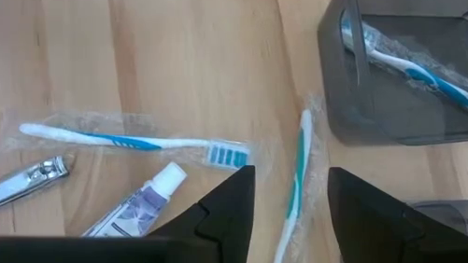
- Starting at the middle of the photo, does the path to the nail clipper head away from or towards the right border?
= away from
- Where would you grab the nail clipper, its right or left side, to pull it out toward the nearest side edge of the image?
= left
